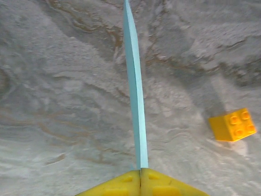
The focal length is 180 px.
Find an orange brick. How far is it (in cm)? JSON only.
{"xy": [232, 124], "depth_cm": 20.6}
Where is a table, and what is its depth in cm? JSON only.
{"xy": [46, 102], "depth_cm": 22.1}
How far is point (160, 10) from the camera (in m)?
0.256
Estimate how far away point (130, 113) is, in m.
0.232
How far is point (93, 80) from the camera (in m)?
0.231
